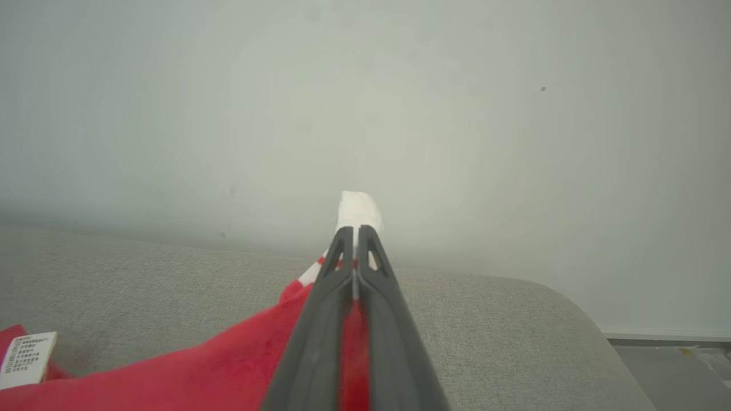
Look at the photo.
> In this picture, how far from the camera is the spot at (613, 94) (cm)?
31.2 cm
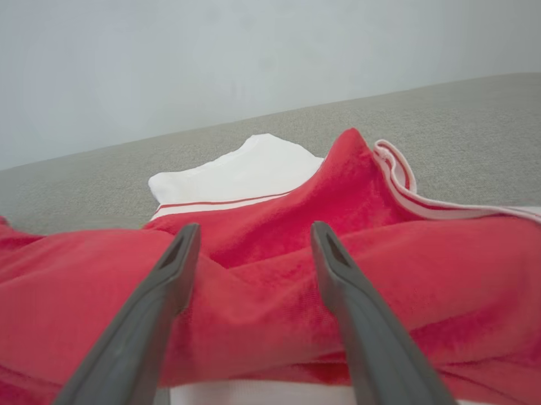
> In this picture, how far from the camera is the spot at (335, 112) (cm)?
33.1 cm
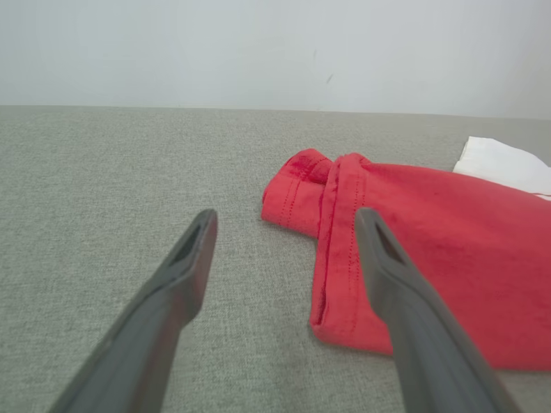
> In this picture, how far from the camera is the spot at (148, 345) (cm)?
6.6 cm
